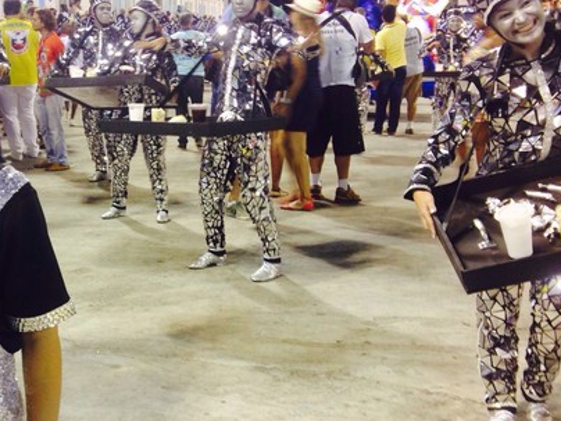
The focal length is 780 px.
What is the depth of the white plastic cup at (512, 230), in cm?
240.0
